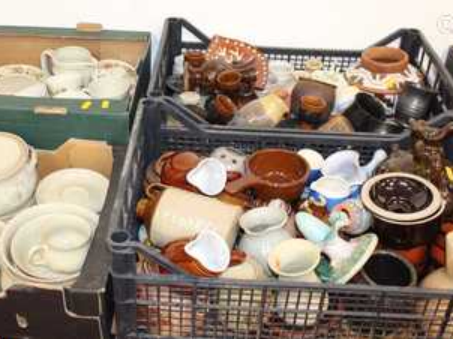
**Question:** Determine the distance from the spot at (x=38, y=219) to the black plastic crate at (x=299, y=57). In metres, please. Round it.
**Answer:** approx 0.77 m

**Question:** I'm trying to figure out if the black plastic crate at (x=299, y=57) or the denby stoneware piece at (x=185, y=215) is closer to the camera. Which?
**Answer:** Should be the denby stoneware piece.

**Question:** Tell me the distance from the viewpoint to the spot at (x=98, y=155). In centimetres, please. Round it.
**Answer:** Approximately 184 cm.

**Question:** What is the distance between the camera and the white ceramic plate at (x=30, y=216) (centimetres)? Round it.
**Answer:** 171 cm or so.

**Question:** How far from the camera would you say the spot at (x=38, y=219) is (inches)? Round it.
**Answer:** Estimated at 67 in.

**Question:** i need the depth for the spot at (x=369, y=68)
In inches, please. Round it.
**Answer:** Depth: 77 in.

